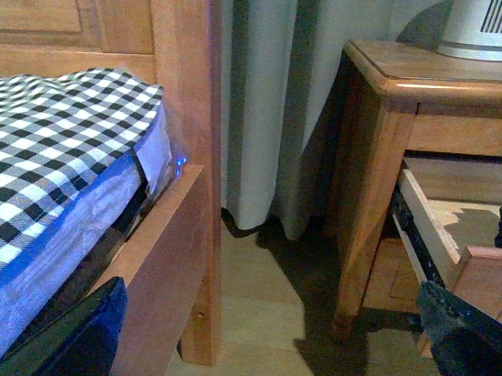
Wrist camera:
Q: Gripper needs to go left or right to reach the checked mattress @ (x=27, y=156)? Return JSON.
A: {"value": "left"}
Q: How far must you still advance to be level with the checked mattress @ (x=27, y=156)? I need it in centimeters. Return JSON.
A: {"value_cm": 13.4}
